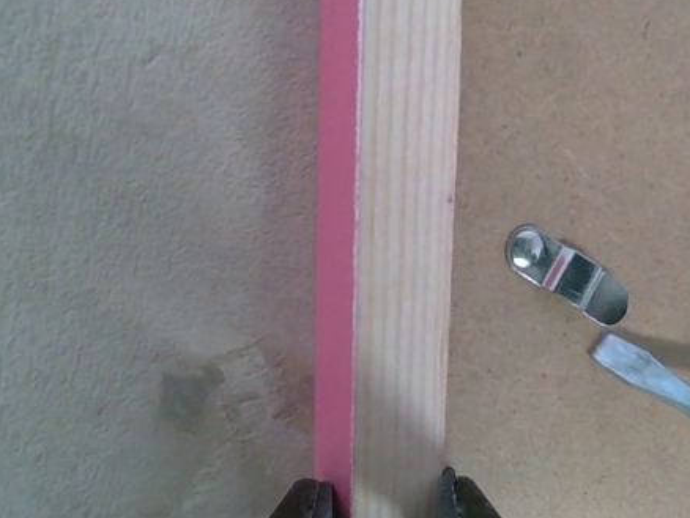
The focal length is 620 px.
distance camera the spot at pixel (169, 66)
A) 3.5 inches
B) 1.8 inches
A)
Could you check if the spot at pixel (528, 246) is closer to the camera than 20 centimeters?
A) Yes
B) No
A)
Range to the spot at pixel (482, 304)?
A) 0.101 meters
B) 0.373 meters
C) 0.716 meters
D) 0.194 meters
A)
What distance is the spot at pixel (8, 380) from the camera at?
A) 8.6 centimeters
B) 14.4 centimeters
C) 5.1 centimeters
A)
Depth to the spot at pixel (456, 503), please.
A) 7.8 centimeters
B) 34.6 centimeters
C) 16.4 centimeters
A)
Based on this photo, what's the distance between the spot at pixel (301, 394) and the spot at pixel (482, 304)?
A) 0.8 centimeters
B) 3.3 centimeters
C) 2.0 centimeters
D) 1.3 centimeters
B)
